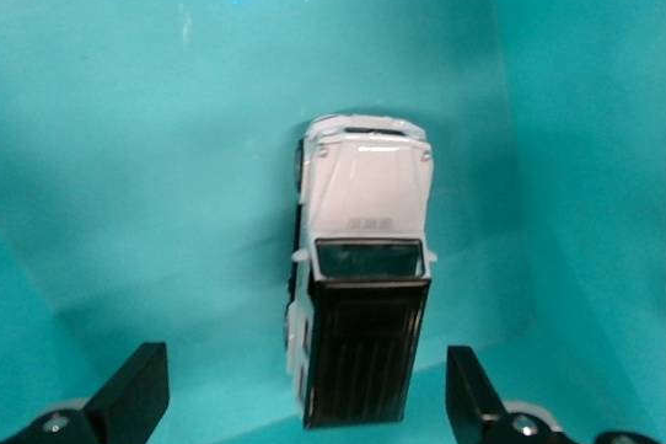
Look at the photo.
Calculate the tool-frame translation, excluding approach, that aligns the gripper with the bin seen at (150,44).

Left 6.0 centimetres; up 10.9 centimetres

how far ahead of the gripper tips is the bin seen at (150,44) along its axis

2.4 centimetres

